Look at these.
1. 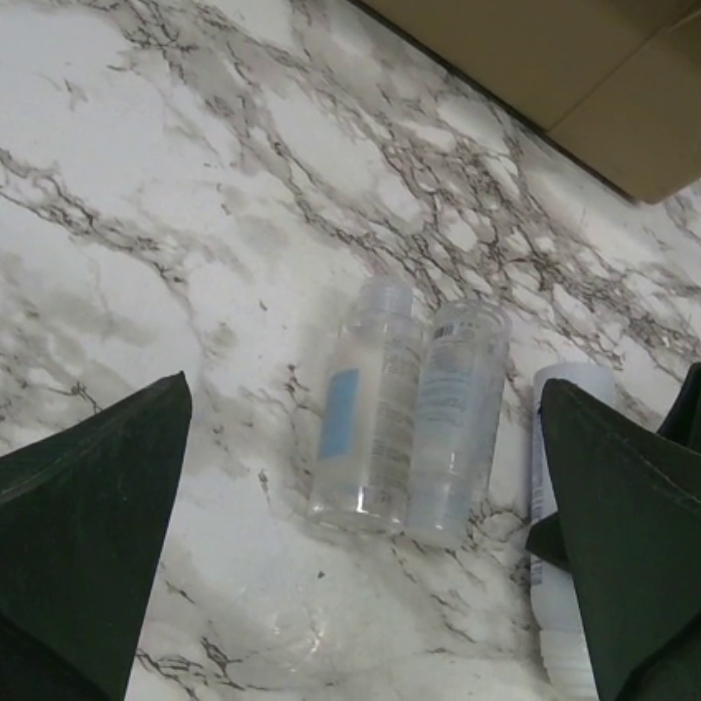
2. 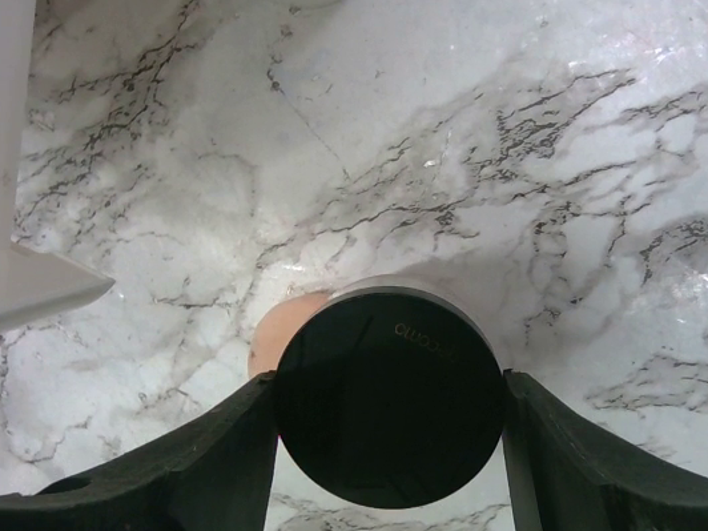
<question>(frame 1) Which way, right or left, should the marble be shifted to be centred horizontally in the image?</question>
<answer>right</answer>
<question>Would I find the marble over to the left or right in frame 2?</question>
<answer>right</answer>
